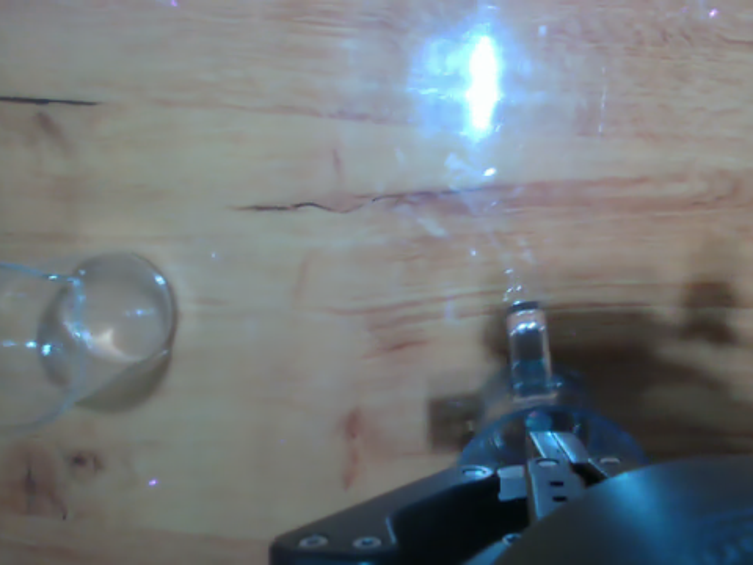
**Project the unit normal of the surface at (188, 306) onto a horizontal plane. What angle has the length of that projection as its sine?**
Approximately 0 deg

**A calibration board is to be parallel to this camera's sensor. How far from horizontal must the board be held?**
Approximately 11 deg

